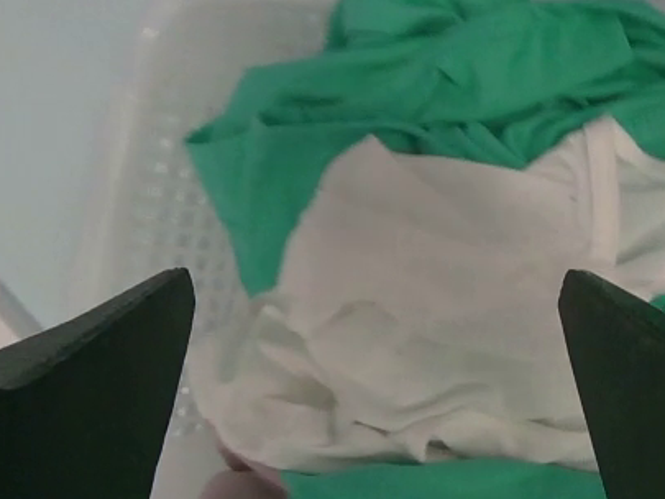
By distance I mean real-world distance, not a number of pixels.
distance point (567,393) and point (588,398)
Around 0.100 m.
Which sits further from the lens, point (588,398) or point (115,125)?
Point (115,125).
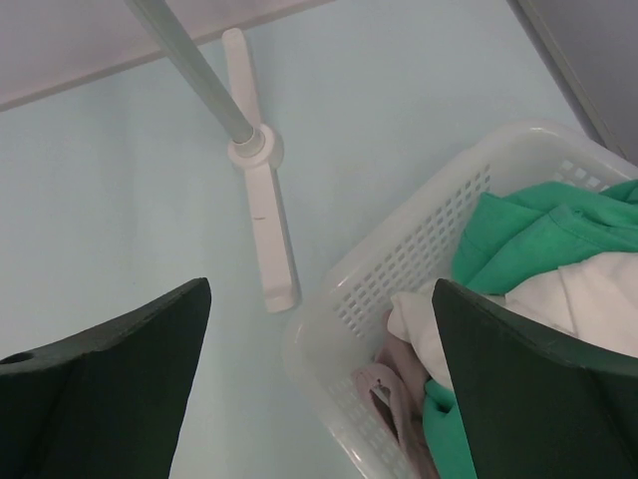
distance point (259,61) and point (96,113)
Around 0.234 m.
Which sits further from the lens, point (96,113) or point (464,375)?
Point (96,113).
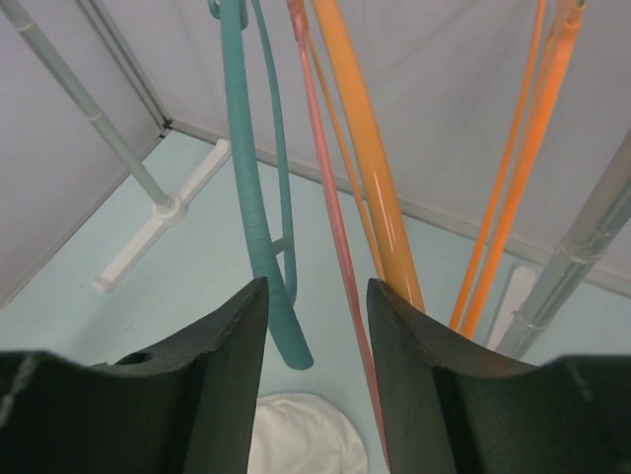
distance point (395,352) and point (473,27)
Around 0.400 m.
Which sits further from the lens, point (224,453) or point (480,147)?
Point (480,147).
